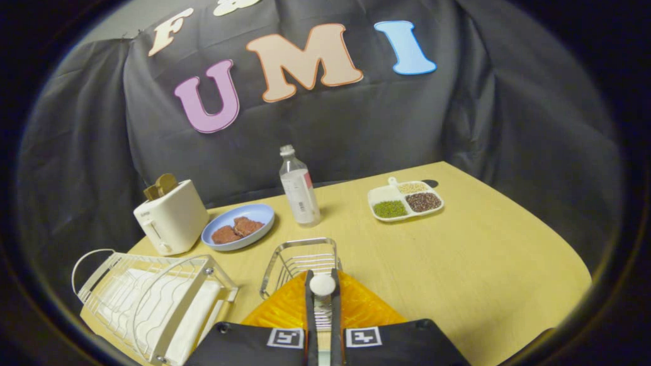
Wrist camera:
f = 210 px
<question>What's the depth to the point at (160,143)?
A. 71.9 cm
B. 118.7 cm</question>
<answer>A.</answer>
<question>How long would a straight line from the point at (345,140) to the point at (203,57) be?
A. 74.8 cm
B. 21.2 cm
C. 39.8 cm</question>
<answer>A.</answer>
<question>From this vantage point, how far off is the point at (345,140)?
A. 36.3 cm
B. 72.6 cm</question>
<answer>B.</answer>
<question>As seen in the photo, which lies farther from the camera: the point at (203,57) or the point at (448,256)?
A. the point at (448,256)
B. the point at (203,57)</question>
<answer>B.</answer>
